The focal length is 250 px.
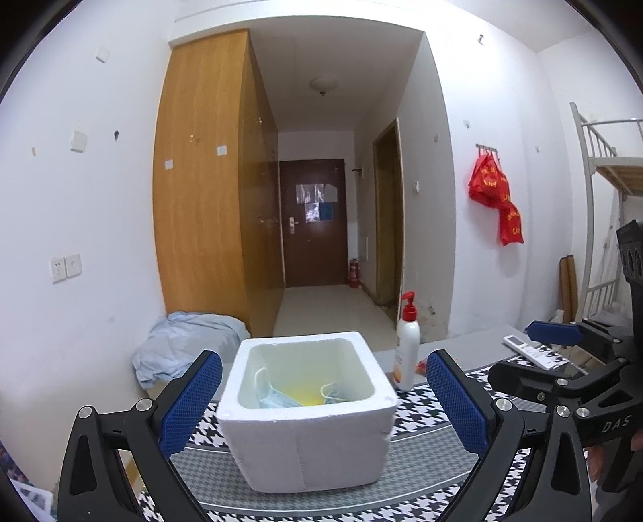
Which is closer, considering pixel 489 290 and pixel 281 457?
pixel 281 457

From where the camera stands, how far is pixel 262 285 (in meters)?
2.012

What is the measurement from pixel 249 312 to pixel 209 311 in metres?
0.263

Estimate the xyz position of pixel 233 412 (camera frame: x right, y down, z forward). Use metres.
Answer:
(-0.086, 0.126, 0.200)

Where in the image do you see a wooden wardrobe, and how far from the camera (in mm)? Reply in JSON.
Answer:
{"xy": [209, 181], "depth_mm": 1234}

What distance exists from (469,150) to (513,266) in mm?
875

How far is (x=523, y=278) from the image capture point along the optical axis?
1.445m

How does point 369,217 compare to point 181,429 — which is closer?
point 181,429

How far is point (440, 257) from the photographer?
153.8cm

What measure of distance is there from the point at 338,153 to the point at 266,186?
178.8 centimetres

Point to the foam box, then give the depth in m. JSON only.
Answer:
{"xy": [306, 418], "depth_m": 0.197}

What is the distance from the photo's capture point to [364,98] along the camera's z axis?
2313 millimetres

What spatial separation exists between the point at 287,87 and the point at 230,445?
2.890 m

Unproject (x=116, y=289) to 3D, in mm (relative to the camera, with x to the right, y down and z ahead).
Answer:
(-1006, 50, 890)

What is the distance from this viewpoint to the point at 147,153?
1067 mm

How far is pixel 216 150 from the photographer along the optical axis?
119.3 cm

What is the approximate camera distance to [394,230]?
2.772 metres

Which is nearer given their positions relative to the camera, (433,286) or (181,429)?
(181,429)

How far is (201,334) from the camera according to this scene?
3.942 feet
